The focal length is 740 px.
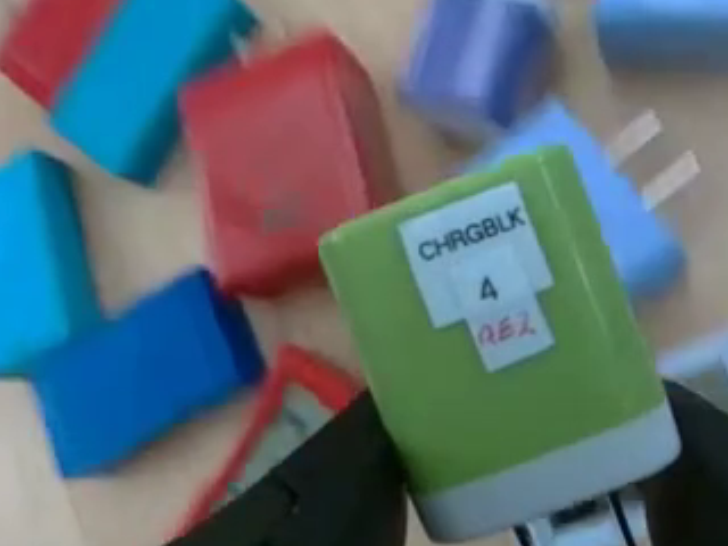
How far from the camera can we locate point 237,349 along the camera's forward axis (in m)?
0.197

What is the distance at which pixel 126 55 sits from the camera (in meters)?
0.226

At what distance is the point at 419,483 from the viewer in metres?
0.080

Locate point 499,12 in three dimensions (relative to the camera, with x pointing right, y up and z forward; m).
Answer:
(0.031, 0.059, 0.167)

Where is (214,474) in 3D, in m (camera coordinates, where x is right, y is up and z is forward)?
(-0.039, -0.055, 0.206)

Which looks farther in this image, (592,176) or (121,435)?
(121,435)

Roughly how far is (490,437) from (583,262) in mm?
21

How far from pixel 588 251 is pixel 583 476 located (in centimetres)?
2.4

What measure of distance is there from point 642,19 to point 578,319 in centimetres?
11.0

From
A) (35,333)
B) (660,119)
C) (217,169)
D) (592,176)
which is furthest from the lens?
(35,333)

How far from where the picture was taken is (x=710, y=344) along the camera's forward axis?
14.9 cm

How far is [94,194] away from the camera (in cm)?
24.2

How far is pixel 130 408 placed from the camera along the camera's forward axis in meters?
0.201

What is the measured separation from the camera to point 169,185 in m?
0.230

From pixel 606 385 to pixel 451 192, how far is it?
0.026 m

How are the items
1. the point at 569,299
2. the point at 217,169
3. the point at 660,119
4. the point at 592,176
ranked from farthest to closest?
the point at 217,169 > the point at 660,119 > the point at 592,176 > the point at 569,299

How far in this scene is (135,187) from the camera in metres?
0.236

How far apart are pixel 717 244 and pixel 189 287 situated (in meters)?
0.132

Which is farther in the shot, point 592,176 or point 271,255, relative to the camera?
point 271,255

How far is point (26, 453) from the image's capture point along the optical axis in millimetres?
235

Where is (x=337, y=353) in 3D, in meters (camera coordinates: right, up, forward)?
(-0.006, -0.021, 0.196)

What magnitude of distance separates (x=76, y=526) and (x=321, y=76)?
0.146m

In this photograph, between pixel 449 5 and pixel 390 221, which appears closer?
pixel 390 221
